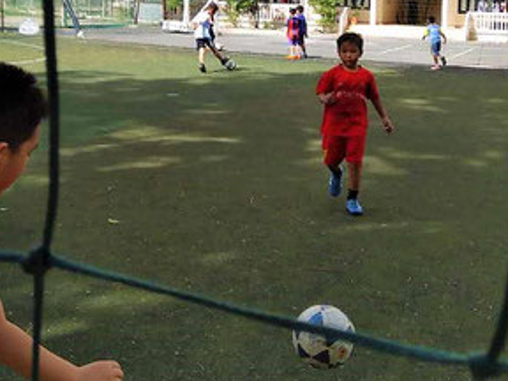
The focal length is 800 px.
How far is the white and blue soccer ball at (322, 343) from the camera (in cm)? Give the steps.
Edge pixels: (322, 304), (323, 367)
Physical size ≈ 23.7 cm
Apparent size = √((323 - 322)² + (367 - 304)²) = 63 px
Depth = focal length · physical size / apparent size = 800 · 23.7 / 63 = 301.0 cm
